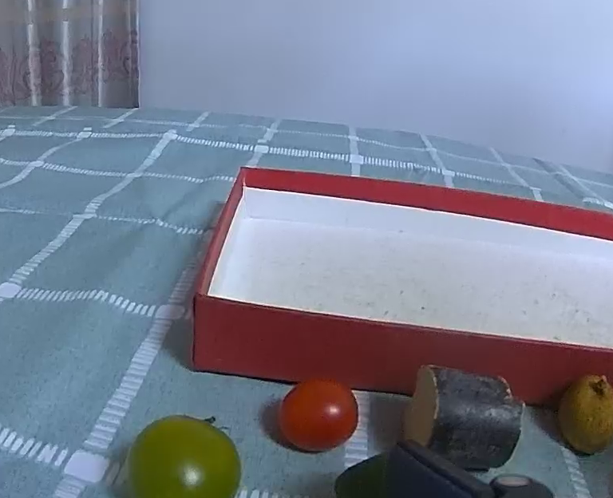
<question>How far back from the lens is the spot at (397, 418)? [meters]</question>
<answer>0.223 meters.</answer>
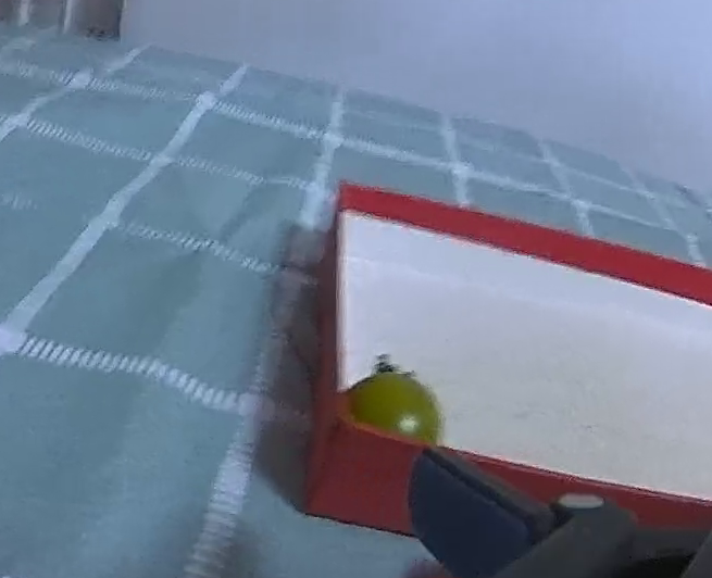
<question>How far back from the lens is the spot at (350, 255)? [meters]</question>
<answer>0.373 meters.</answer>
